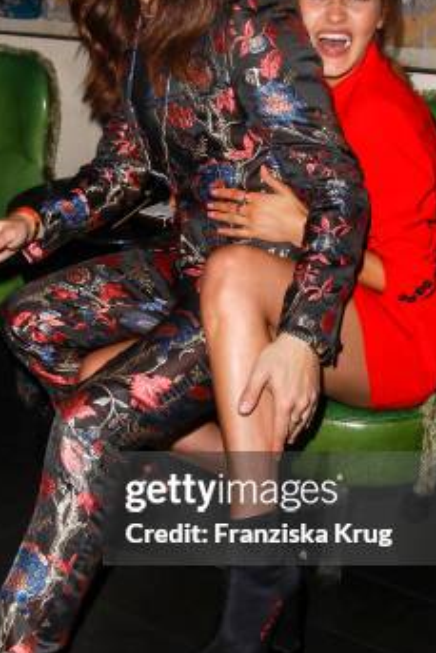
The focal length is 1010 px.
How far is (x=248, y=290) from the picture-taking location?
1628mm

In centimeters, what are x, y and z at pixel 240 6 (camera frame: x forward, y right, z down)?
(175, 4, -56)

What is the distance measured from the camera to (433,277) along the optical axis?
1.86 meters

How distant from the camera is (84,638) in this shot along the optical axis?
81.4 inches

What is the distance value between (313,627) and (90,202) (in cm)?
100

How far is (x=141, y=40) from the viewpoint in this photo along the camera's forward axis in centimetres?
190

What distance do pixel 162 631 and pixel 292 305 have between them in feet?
2.79

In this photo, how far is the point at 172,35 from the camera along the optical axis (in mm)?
1793

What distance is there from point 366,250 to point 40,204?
26.5 inches

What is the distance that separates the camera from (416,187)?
5.96ft

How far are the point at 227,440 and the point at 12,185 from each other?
179cm

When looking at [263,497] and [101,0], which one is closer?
[263,497]

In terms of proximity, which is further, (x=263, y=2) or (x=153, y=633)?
(x=153, y=633)

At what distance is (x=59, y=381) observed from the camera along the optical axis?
2080 mm

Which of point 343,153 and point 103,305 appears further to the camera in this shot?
point 103,305

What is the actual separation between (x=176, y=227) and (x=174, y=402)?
0.50 m

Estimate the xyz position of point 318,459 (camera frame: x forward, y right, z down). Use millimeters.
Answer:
(1931, 193, 255)

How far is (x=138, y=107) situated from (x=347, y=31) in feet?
1.45

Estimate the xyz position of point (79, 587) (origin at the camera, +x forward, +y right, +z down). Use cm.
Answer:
(166, -23, 43)

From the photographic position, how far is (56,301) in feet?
6.69

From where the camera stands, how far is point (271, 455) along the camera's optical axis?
1637mm
